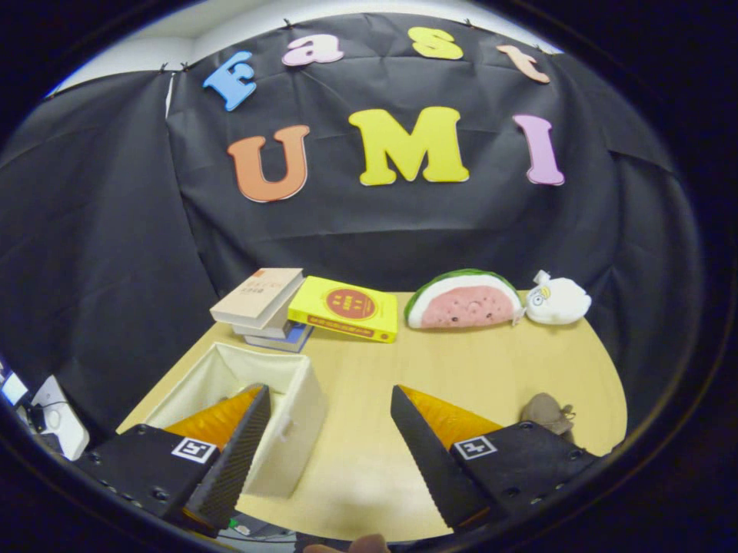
Operator: How long is the yellow book at 346,309 in actual size, in cm? Digits only.
Robot: 27.1
Operator: Measure the wooden table at 453,369 to the watermelon-slice plush at 465,301, straight line. Give it in cm. Digits only.
Robot: 18.2
Operator: Not the pixel distance, the real one: how far is the white fabric storage box at 292,418 from the yellow book at 346,309, in cm? Digits only.
Robot: 37.4
